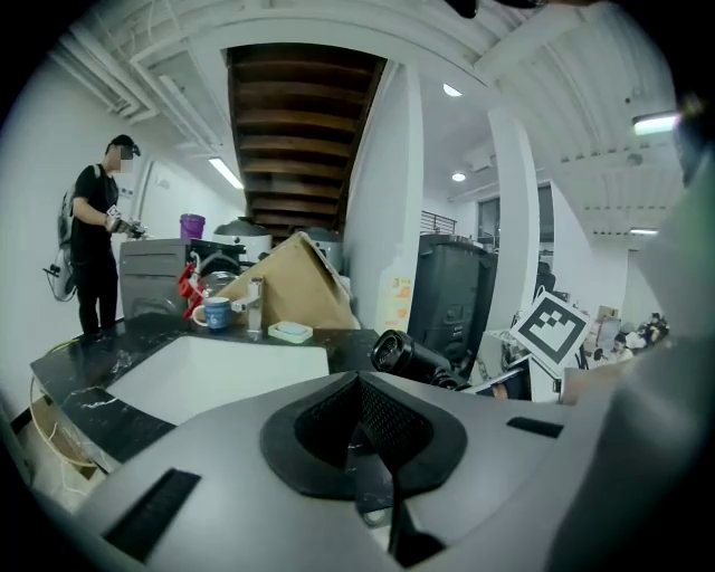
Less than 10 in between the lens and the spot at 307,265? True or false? false
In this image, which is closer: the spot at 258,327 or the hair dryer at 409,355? the hair dryer at 409,355
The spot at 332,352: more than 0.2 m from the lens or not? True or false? true
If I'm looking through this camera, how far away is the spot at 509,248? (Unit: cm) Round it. about 96 cm
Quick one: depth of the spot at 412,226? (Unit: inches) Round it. about 33 in
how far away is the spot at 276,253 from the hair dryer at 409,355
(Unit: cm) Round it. about 45 cm
